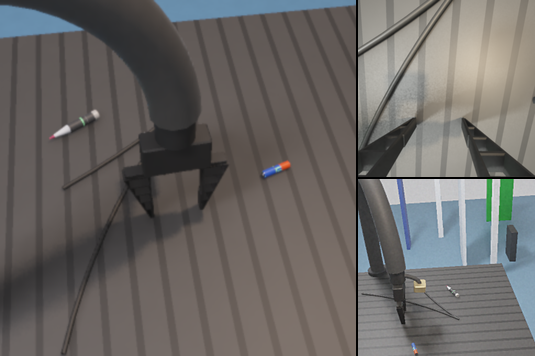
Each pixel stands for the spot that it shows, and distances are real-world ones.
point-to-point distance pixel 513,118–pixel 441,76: 12.4 cm
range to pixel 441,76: 12.0 cm
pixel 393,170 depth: 14.3 cm
